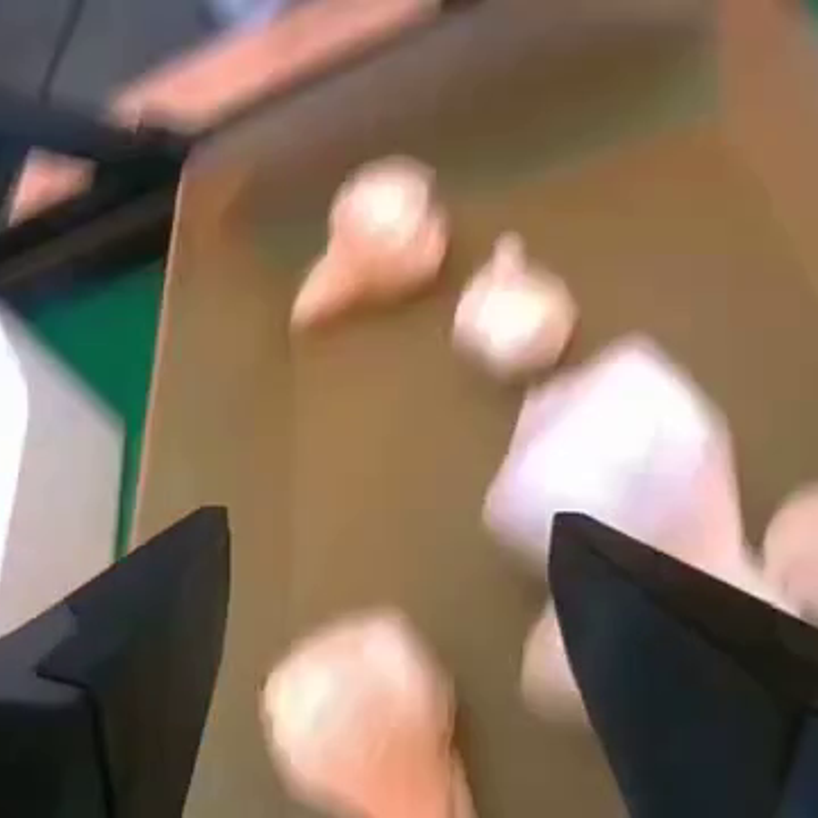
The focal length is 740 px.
Does the extended centerline of the gripper come within 1.2 in of the whitish garlic bulb @ (x=360, y=689)? Answer yes or no. no
Would the whitish garlic bulb @ (x=360, y=689) remain out ahead of the end effector after it moves 0.7 in forward? Answer yes or no. yes
